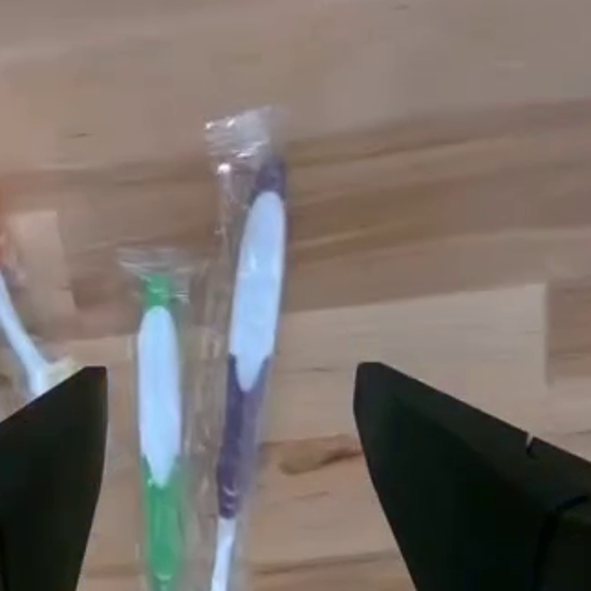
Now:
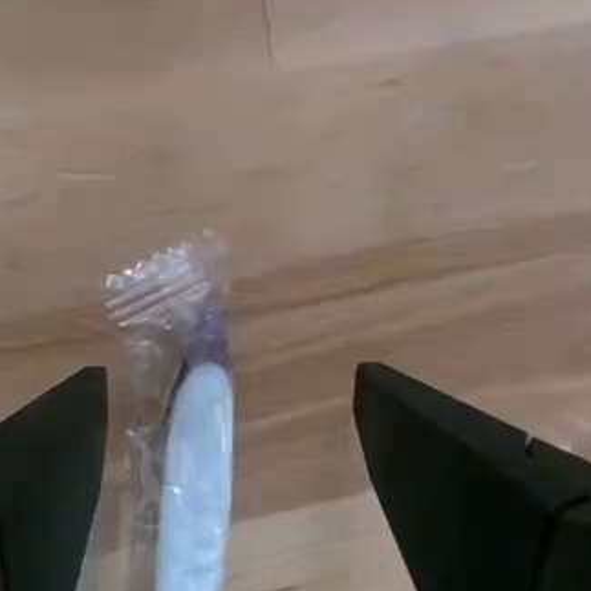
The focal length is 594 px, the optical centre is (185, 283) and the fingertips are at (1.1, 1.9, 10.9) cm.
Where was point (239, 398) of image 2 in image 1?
[292, 219]
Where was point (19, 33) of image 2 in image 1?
out of view
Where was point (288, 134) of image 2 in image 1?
[331, 42]
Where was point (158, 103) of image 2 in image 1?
[244, 22]
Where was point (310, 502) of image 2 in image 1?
[343, 305]
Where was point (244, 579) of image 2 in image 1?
[289, 357]
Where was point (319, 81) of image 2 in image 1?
[354, 5]
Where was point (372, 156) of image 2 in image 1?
[390, 58]
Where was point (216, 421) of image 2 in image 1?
[274, 230]
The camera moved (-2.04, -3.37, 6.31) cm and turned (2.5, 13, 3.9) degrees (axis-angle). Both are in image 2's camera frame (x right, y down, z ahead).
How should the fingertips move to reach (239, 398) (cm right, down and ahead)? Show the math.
In image 1: (292, 219)
Lens distortion: small
With the camera's turn undone = (292, 219) rotated by (-2.5, -13, -3.9) degrees = (152, 243)
Parallax in y = 243 - 398 = -155 px
Pixels from centre = 243 - 283 = -40 px
Depth = (focal length * move down - pixels from centre * move ahead) / parallax = (594 * (-3.37) - (-40) * 6.31) / (-155) = (-2001.78 - (-252.4)) / (-155) = -1749.38 / (-155) = 11.3 cm
Right of the camera = (x - centre x) * depth / focal length = (239 - 185) * 11.3 / 594 = 1.0 cm
Down from the camera = (y - centre y) * depth / focal length = (398 - 283) * 11.3 / 594 = 2.2 cm
From the fingertips = (right, down, depth) - fingertips = (1.0, 2.2, 11.3) - (1.1, 1.9, 10.9) = (-0.1, 0.3, 0.4) cm
Would closing now pinch that exact spot? yes
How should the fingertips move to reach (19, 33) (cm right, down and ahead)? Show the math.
In image 1: out of view, so can't triangulate
Depth ~ 10.0 cm
Right of the camera = (x - centre x) * depth / focal length = (19 - 185) * 10.0 / 594 = -2.8 cm
Down from the camera = (y - centre y) * depth / focal length = (33 - 283) * 10.0 / 594 = -4.2 cm
From the fingertips = (right, down, depth) - fingertips = (-2.8, -4.2, 10.0) - (1.1, 1.9, 10.9) = (-3.9, -6.1, -0.9) cm
Would closing now pinch that exact spot? no
